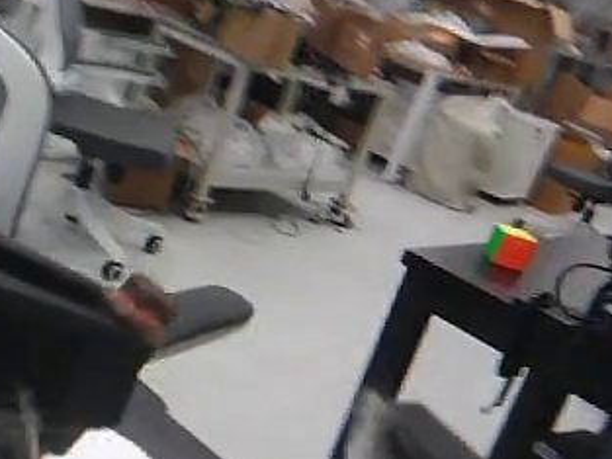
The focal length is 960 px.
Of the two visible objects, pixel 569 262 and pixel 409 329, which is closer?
pixel 409 329

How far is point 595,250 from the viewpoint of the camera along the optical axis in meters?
1.810

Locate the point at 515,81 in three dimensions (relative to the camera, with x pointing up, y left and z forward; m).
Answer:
(0.859, -1.195, 5.697)

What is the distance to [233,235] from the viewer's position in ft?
12.319

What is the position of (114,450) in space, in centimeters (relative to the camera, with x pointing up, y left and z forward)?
(-15.9, 13.7, 68.1)

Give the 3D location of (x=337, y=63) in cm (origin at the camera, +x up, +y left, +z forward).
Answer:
(68.4, -12.7, 395.9)

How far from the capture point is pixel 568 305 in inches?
56.16

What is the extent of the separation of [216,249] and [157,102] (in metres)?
0.712

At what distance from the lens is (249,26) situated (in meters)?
3.612

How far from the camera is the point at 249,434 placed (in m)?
2.304

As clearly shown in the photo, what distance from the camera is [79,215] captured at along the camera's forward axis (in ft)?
10.393

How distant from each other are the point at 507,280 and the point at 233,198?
2.770m

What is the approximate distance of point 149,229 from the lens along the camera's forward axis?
338.6cm

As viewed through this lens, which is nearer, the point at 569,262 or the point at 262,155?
the point at 569,262

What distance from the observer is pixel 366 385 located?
1546 mm

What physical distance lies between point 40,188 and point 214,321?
225.8 cm

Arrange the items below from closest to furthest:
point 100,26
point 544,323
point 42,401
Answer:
point 42,401 → point 544,323 → point 100,26

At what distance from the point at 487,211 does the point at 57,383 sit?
535.1cm

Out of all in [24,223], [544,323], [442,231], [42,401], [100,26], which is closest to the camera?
[42,401]

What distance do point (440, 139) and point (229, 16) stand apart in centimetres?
195.6

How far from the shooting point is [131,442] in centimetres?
70.1

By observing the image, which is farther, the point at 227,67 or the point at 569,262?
the point at 227,67
